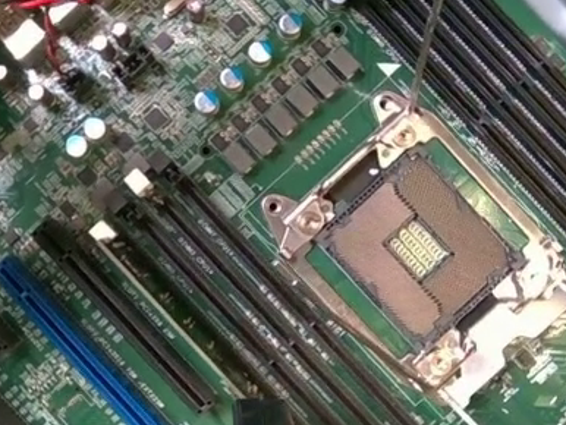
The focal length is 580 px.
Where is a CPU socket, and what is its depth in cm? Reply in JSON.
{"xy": [424, 248], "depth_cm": 21.4}
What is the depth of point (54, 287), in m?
0.218
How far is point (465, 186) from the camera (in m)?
0.213
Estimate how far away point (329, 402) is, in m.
0.214
